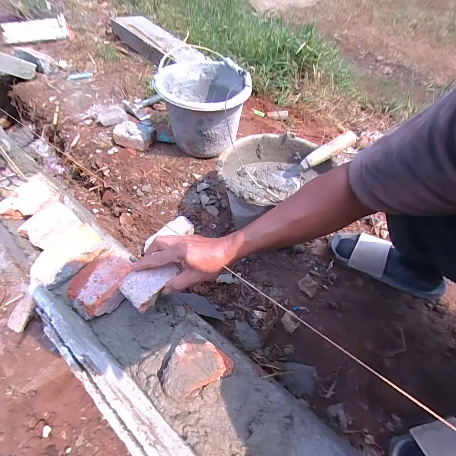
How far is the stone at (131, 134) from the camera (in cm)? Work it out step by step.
Edge pixels: (112, 130), (154, 141)
Real size ≈ 13.7 cm
Apparent size = √((154 - 112)² + (141 - 130)²) = 43 px
Focal length ≈ 250 px
Distance = focal length · real size / apparent size = 250 · 13.7 / 43 = 79.7 cm
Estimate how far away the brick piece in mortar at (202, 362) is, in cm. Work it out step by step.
Edge pixels: (212, 343), (168, 396)
Real size ≈ 10.2 cm
Apparent size = √((212 - 168)² + (396 - 343)²) = 69 px
Distance = focal length · real size / apparent size = 250 · 10.2 / 69 = 37.0 cm
